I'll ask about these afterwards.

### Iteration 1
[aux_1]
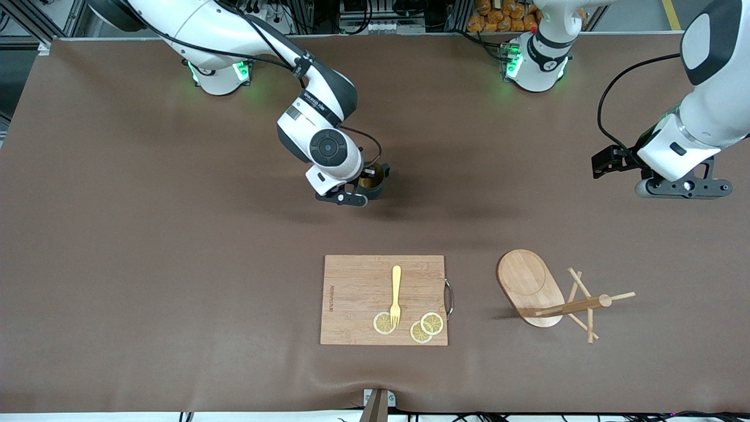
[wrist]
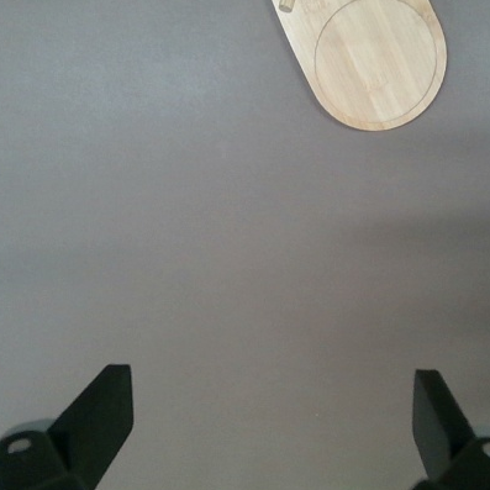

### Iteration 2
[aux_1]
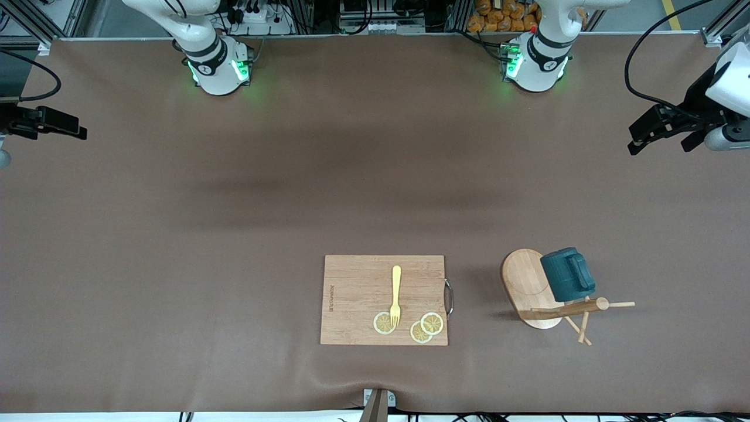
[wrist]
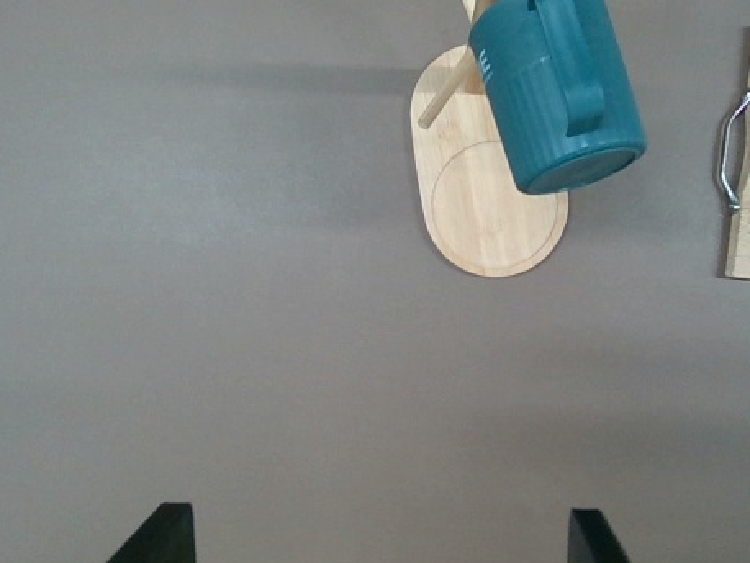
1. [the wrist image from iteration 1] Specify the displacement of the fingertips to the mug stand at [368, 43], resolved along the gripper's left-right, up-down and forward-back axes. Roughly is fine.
Right: 73 mm, up: 202 mm, forward: 320 mm.
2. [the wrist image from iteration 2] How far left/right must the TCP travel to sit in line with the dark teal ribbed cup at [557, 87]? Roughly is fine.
Right: 79 mm.
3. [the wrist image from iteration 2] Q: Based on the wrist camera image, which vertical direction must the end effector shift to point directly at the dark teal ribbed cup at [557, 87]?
Up.
